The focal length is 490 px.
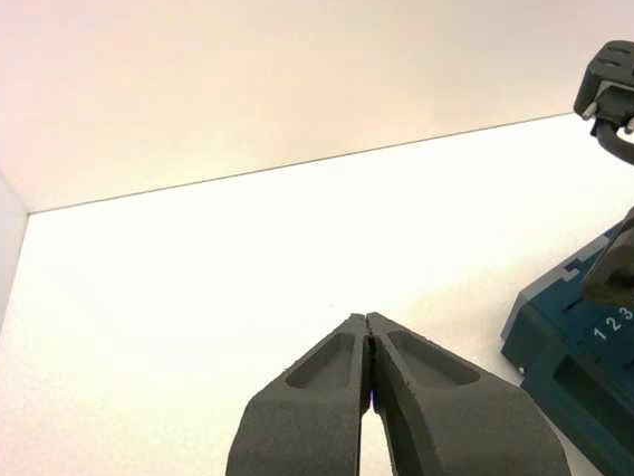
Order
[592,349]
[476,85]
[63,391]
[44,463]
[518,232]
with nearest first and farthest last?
[592,349]
[44,463]
[63,391]
[518,232]
[476,85]

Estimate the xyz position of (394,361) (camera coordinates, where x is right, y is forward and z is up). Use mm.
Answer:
(17, 102, -26)

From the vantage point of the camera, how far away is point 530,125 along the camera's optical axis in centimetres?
61.5

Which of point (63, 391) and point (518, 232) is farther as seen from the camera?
point (518, 232)

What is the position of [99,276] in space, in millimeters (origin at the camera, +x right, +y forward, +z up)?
(-233, 527, -42)

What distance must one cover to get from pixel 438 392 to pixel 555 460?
0.02m

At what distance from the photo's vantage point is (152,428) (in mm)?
418

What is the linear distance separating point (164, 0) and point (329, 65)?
0.17m

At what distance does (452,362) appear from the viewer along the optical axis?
3.90 inches

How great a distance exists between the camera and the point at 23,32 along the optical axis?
449 mm

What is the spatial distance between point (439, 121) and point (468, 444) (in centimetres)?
57.2

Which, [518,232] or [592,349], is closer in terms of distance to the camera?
[592,349]

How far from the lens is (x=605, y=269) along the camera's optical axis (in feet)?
0.99

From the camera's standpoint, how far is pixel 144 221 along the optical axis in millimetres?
573

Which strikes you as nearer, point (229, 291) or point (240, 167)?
point (229, 291)

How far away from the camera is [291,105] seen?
0.55m

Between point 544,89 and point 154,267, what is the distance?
51.0cm

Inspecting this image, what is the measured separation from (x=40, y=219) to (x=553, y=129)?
0.64m

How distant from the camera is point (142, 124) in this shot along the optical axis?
53.6 cm

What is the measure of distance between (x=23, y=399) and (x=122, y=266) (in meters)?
0.16

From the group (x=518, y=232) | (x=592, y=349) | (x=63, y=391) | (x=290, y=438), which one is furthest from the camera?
(x=518, y=232)

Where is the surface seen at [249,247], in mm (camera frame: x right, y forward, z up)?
(-73, 535, -11)

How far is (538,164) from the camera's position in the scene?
570mm
